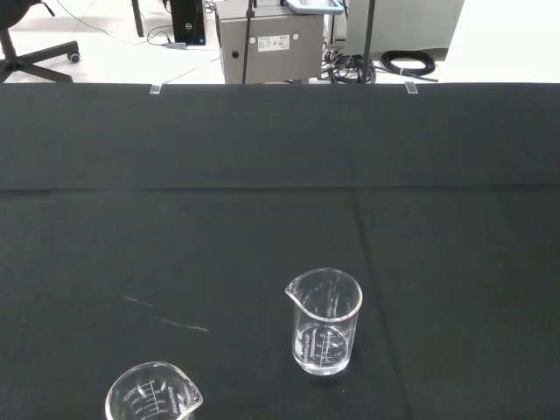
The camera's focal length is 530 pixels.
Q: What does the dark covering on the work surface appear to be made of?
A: Black fabric
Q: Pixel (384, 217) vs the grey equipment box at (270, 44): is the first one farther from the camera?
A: Nope
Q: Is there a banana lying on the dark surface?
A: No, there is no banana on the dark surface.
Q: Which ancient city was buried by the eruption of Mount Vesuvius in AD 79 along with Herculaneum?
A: The city of Pompeii was buried by that eruption.
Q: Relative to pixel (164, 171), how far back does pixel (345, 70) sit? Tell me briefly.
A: 1.80 meters.
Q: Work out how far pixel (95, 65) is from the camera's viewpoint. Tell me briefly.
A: Roughly 2.72 meters from the viewpoint.
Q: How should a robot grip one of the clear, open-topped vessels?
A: Gently, by its sides
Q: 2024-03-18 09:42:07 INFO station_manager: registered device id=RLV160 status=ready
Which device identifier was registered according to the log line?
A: The registered device identifier is RLV160.
